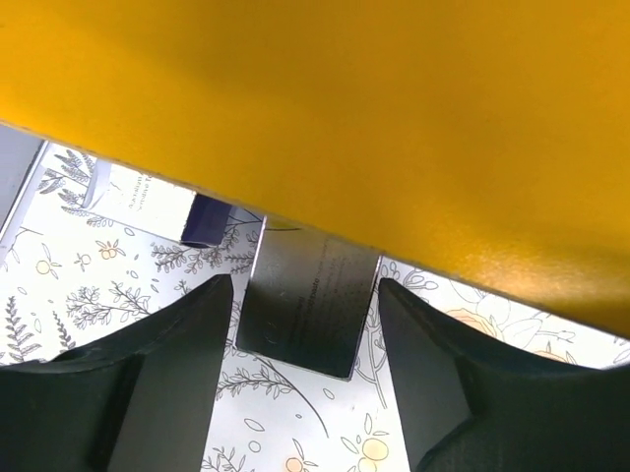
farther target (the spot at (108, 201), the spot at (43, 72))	the spot at (108, 201)
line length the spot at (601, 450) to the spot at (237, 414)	187 mm
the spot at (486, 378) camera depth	61 mm
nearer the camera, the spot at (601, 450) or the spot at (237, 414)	the spot at (601, 450)
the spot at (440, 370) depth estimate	82 mm
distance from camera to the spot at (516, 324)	183 mm
